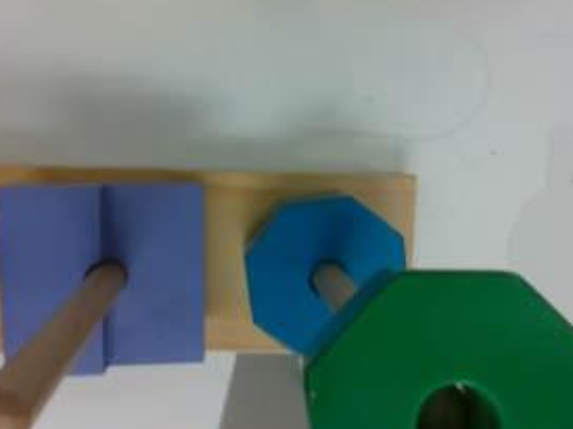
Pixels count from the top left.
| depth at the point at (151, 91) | 309 millimeters |
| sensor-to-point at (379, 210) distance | 309 millimeters |
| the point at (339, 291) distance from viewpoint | 227 millimeters |
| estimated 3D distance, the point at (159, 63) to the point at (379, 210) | 127 millimeters |
